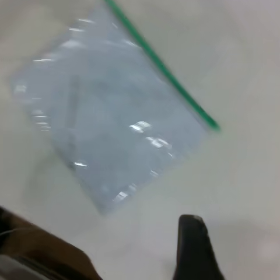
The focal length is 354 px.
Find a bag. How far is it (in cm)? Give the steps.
Location: (107, 111)
Endpoints: (55, 46), (162, 171)
Apparent size = √((162 - 55)² + (171 - 46)²) = 165 px
Physical size ≈ 29.5 cm
Distance from the camera = focal length · physical size / apparent size = 354 · 29.5 / 165 = 63.3 cm
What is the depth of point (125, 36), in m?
0.628
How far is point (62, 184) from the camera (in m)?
0.602
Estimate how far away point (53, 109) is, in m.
0.618
